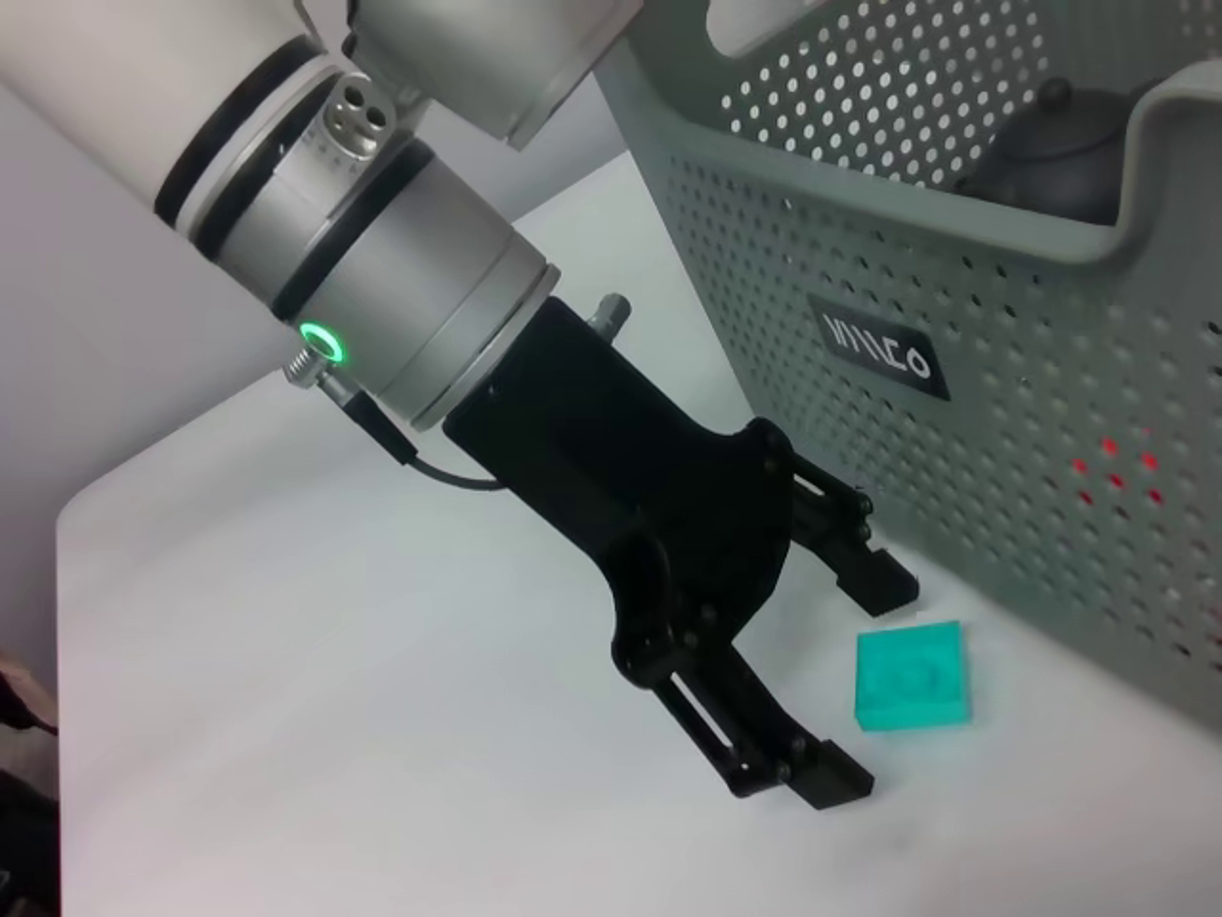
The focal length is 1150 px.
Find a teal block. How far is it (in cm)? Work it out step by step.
Pixel: (911, 679)
Endpoints: (857, 682), (967, 672)
Span in the image = √((967 − 857)² + (682 − 672)²) = 110 px
Physical span ≈ 3.2 cm
Depth = focal length × physical span ÷ span in the image = 1150 × 3.2 ÷ 110 = 33.5 cm
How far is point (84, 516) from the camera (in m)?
0.70
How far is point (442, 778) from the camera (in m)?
0.41
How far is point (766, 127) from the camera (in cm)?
47.1
